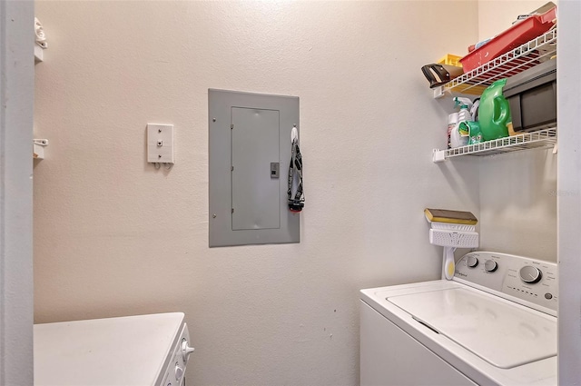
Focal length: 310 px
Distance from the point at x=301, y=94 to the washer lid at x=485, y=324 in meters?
0.979 meters
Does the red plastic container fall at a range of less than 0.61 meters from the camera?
nope
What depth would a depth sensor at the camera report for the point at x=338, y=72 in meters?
1.225 meters
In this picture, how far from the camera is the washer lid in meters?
0.916 meters
